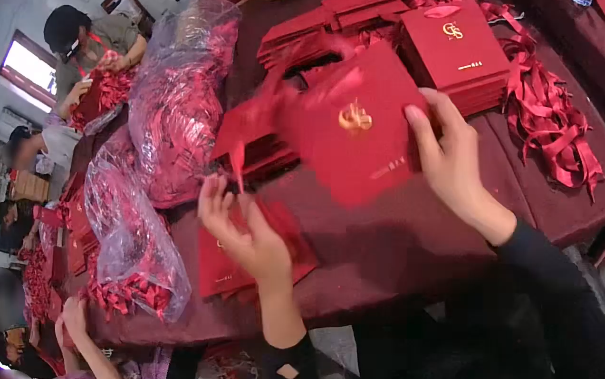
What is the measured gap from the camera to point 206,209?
29.4 cm

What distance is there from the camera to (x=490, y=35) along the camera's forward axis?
35.5cm

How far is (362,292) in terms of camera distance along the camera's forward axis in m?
0.423

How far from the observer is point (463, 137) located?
243 millimetres

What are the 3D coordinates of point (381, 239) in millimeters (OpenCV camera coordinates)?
(117, 74, 418)

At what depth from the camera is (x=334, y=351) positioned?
1049 mm

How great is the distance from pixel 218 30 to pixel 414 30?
524mm

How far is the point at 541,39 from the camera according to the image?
15.34 inches

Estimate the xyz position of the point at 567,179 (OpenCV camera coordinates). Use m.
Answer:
(0.387, -0.026, 0.301)

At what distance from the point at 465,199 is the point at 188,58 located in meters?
0.644

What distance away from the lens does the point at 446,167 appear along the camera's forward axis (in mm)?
251

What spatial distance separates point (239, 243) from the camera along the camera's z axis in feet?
0.951

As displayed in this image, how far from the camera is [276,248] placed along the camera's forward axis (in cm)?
29.2

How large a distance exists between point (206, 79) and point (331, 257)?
0.473 metres

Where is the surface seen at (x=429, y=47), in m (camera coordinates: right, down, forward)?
(0.179, -0.218, 0.371)
